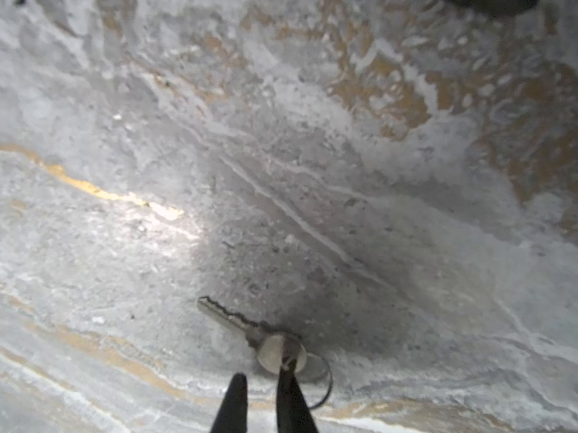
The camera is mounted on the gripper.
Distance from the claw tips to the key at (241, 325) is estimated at 2 cm.
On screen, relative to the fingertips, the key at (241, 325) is higher.
